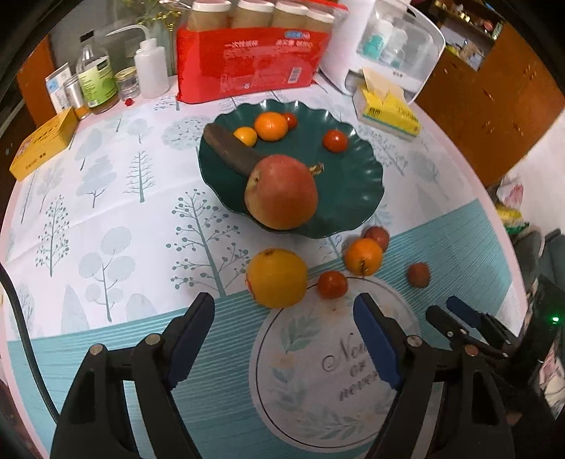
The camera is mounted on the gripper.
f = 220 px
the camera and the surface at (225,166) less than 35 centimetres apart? Yep
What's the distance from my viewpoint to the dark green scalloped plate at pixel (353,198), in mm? About 258 millimetres from the camera.
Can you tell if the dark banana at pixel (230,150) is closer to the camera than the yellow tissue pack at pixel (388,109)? Yep
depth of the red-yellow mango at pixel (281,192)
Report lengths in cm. The depth is 17.1 centimetres.
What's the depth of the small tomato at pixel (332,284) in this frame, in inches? 7.7 inches.
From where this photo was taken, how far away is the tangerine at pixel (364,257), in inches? Roughly 7.8 inches.
